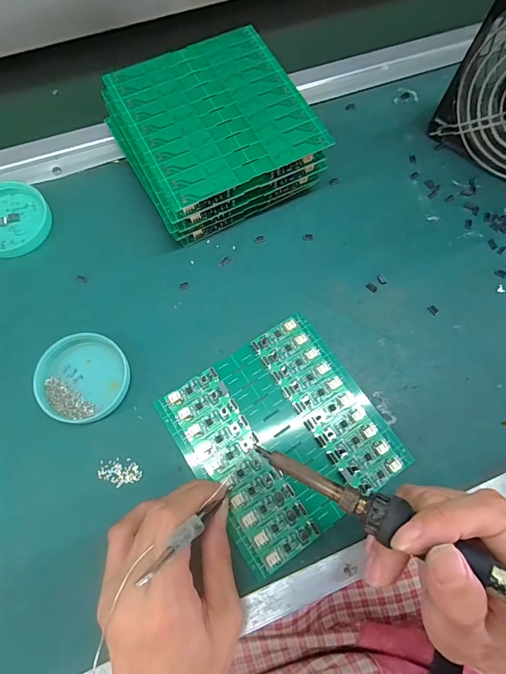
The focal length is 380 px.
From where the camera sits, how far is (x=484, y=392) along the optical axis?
0.295 meters

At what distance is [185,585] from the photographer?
0.623 feet

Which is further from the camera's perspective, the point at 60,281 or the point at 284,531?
the point at 60,281

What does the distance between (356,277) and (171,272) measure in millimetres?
156

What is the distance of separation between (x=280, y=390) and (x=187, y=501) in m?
0.109

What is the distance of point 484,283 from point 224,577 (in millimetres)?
301

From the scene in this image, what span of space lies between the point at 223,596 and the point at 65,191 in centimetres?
33.9

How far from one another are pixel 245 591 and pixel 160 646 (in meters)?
0.080

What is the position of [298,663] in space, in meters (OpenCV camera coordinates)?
(0.039, 0.280, 0.328)

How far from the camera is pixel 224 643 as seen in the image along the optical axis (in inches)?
7.92

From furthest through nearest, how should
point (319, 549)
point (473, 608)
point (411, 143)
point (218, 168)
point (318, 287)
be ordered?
point (411, 143)
point (318, 287)
point (218, 168)
point (319, 549)
point (473, 608)

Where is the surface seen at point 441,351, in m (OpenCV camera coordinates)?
(0.150, 0.012, 0.303)

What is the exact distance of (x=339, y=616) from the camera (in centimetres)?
37.4

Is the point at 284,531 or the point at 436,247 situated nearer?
the point at 284,531

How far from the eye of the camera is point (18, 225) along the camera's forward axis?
32.6 cm

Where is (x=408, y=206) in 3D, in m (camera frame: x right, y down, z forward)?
(0.141, -0.118, 0.347)

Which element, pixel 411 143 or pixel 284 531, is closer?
pixel 284 531

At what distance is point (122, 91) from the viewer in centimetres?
30.4

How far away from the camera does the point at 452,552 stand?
0.159 meters

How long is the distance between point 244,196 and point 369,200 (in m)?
0.121

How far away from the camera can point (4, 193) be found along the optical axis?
1.090ft

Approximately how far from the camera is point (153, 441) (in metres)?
0.275

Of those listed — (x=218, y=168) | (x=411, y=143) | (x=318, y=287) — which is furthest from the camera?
(x=411, y=143)
